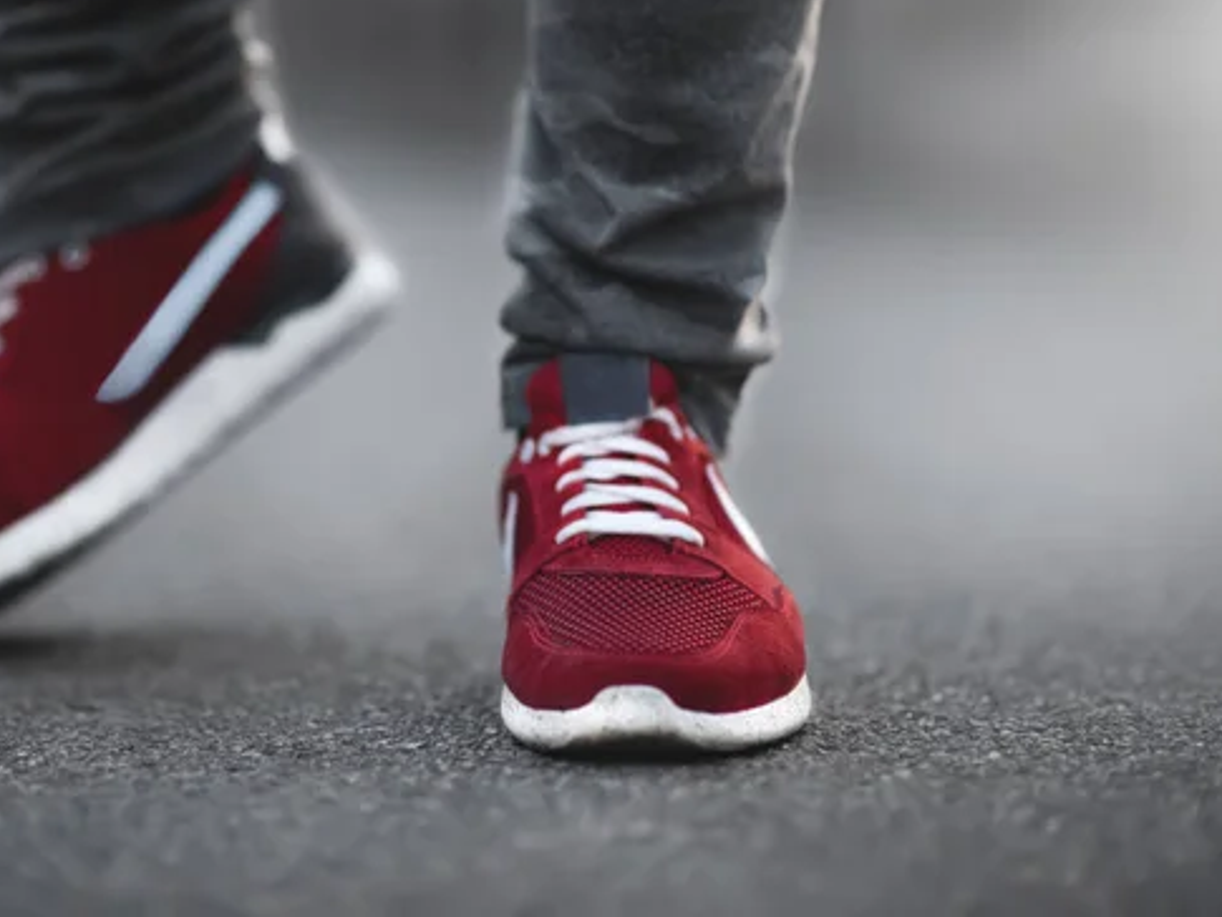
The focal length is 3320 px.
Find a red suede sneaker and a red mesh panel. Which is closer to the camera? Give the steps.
Red suede sneaker: pixel (109, 399), depth ≈ 133.7 cm
Red mesh panel: pixel (633, 610), depth ≈ 112.1 cm
Comparison: 112.1 < 133.7
Closer: red mesh panel
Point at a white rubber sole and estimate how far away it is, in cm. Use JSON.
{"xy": [139, 457], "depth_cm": 133.7}
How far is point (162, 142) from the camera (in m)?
1.364
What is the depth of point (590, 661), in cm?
110.5
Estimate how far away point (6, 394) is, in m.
1.328
